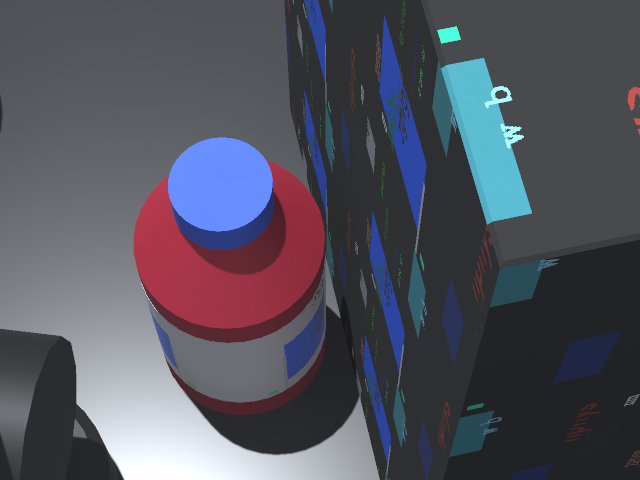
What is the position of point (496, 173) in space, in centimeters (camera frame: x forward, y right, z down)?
(22.9, 2.8, -1.1)

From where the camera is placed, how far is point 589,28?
24.0 cm

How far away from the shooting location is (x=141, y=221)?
44.6 centimetres

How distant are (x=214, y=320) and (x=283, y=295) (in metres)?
0.02

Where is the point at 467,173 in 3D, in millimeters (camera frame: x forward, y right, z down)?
(234, 24, -11)

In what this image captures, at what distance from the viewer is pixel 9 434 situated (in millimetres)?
378

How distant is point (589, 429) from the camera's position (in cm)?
32.6

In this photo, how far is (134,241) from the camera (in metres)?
0.45

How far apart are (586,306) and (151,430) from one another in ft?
0.95

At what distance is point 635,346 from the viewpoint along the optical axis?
0.906ft

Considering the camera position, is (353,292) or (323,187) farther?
(323,187)

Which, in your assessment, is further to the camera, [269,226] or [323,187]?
[323,187]

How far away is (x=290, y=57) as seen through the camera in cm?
51.6

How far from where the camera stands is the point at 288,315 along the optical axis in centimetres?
44.2

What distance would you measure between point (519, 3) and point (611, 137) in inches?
1.14

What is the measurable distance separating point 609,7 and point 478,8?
22 millimetres

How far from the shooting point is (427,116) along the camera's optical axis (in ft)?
0.85

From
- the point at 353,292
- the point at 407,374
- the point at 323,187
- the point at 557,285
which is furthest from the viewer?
the point at 323,187

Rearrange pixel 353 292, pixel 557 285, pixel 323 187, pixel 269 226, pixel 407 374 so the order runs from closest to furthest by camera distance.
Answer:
pixel 557 285
pixel 407 374
pixel 269 226
pixel 353 292
pixel 323 187

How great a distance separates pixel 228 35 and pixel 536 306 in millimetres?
357

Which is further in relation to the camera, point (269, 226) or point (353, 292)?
point (353, 292)

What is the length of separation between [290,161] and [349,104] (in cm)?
18.5

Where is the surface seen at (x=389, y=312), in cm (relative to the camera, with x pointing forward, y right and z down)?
(37.7, 1.8, 1.9)
